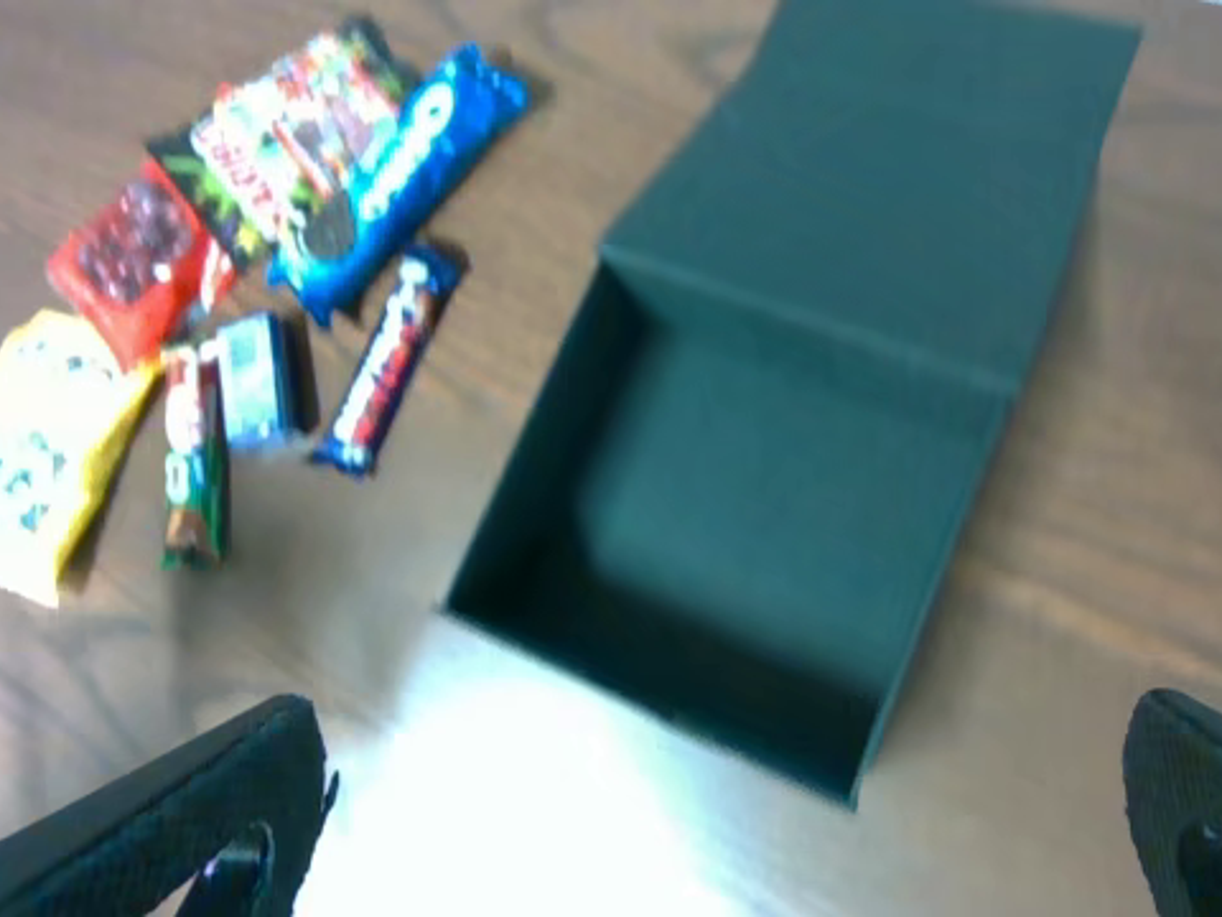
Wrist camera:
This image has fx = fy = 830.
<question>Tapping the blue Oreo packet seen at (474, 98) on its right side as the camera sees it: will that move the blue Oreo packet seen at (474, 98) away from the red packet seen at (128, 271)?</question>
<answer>no</answer>
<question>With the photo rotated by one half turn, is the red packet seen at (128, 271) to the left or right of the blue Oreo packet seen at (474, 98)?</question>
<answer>right</answer>
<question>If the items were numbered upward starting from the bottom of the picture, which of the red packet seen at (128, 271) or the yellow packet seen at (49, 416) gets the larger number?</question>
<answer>the red packet</answer>
